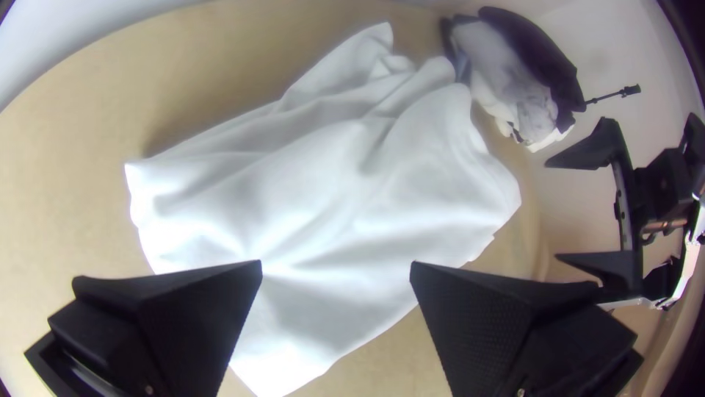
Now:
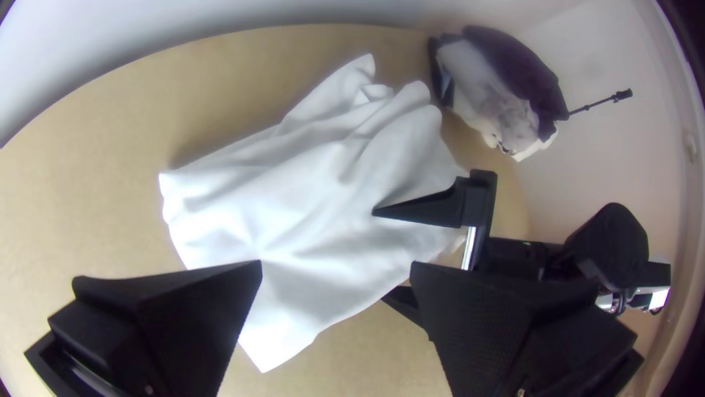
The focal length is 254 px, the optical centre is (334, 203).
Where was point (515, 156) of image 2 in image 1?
[530, 147]
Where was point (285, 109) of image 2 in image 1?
[285, 84]
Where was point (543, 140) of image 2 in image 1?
[561, 131]
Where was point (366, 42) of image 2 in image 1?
[377, 17]
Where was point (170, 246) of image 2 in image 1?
[141, 256]
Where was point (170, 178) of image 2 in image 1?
[138, 170]
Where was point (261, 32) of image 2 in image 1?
[258, 0]
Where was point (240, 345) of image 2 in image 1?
[236, 372]
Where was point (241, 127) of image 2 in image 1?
[232, 105]
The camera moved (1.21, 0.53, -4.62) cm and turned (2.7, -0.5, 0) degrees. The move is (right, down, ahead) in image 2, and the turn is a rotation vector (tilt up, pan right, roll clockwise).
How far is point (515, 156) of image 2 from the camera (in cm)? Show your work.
In image 1: (530, 147)
Lens distortion: too large to triangulate
Depth by eye ≈ 45.9 cm
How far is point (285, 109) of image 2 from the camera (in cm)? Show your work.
In image 1: (285, 84)
Lens distortion: too large to triangulate
Depth by eye ≈ 25.4 cm
